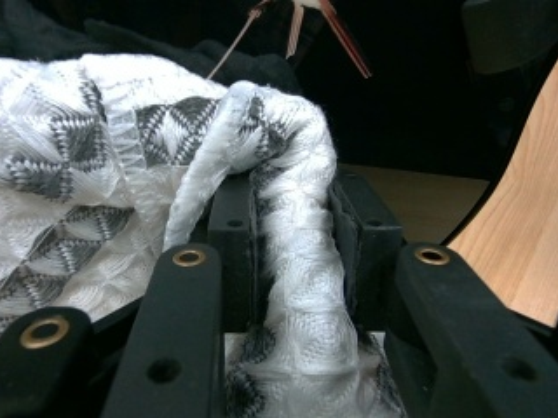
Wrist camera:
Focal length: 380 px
Input: What's the range from the camera to the white patterned cloth @ (93, 164) (inches)?
Output: About 3.5 in.
Input: Looking at this photo, what's the depth of the spot at pixel (506, 251) (inches)?
Output: 8.5 in or so.
Input: Checking: how far is the spot at pixel (131, 154) from my camera right now (inches)?
Output: Roughly 3.6 in from the viewpoint.
Input: Need depth of the spot at pixel (285, 242) from the camera. In inches, please.
Output: Roughly 3.5 in.
Input: How far from the camera would you say the spot at pixel (544, 251) is (inches)?
Output: Its depth is about 8.5 in.
